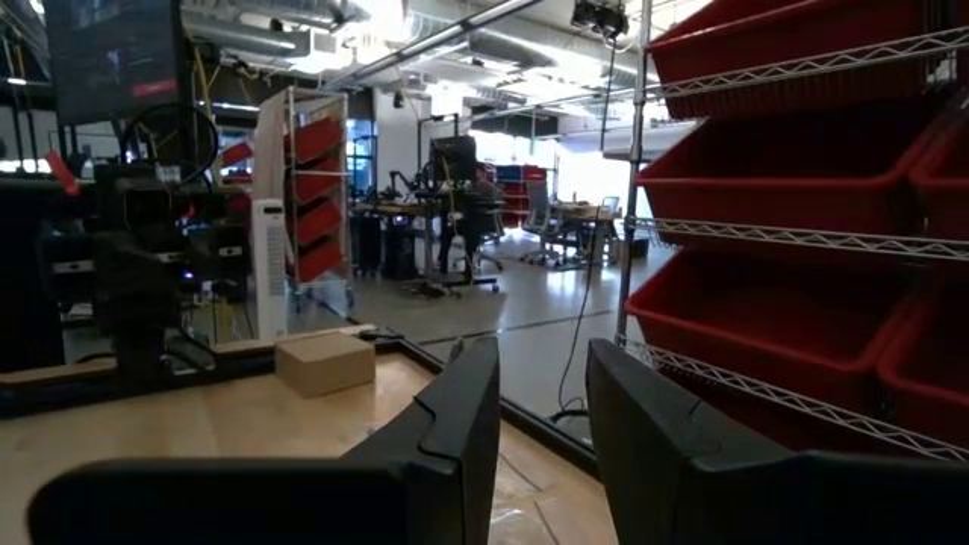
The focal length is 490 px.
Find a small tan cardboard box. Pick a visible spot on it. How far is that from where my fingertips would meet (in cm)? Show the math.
Where the fingertips would meet: pixel (537, 357), depth ≈ 10.9 cm
Small tan cardboard box: pixel (324, 362), depth ≈ 65.2 cm
Ahead = object depth - fingertip depth = 65.2 - 10.9 = 54.3 cm
Right of the fingertips ≈ -23.1 cm
Down from the fingertips ≈ 9.9 cm
Total distance = √(ahead² + right² + down²) = √(54.3² + (-23.1)² + 9.9²) = 59.8 cm
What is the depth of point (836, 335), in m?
1.053
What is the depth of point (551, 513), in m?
0.426
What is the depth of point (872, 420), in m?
0.873
